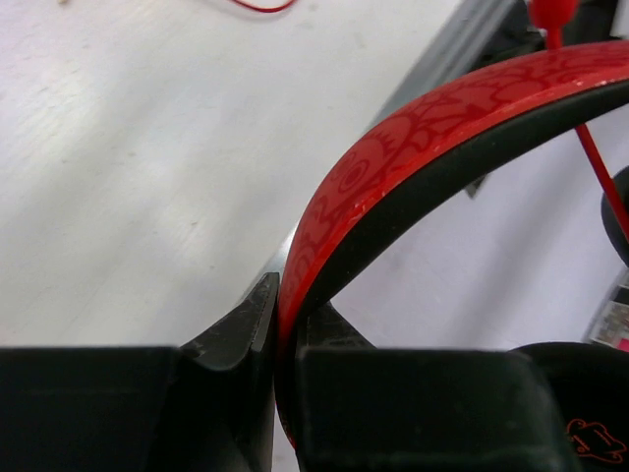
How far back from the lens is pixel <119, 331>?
0.283 m.

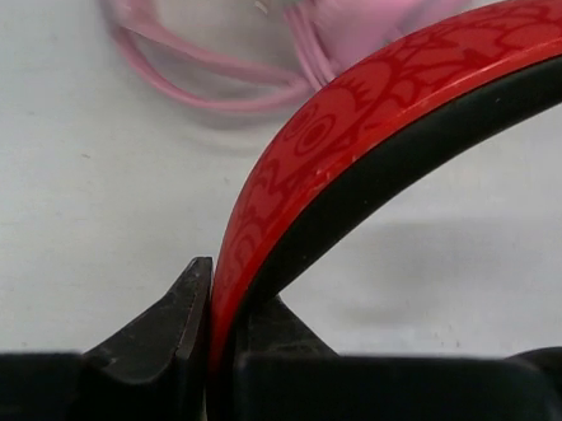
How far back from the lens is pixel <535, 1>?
0.087 m.

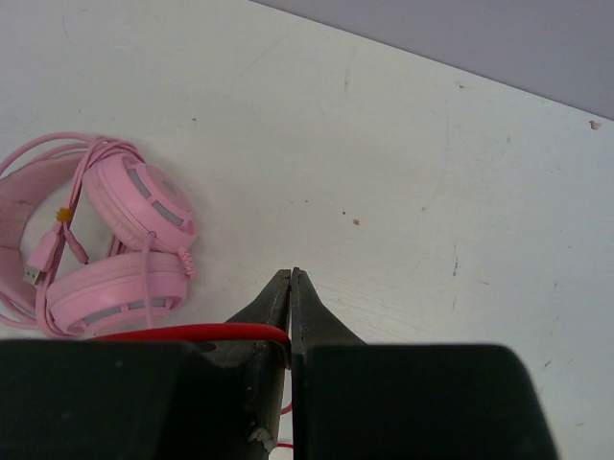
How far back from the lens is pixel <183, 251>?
0.316 m.

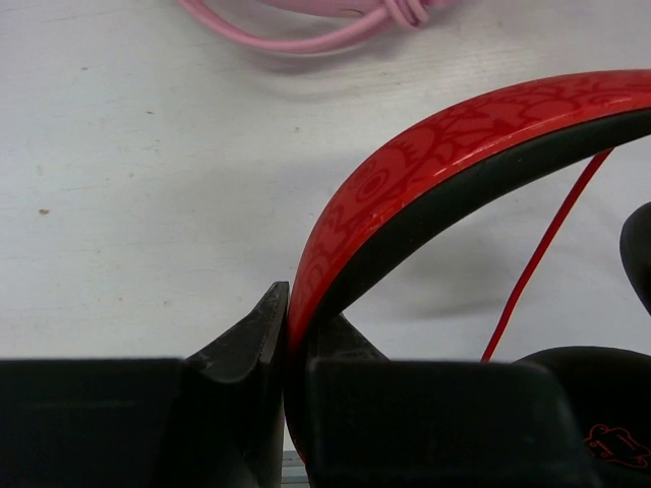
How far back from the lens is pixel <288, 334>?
0.100 m.

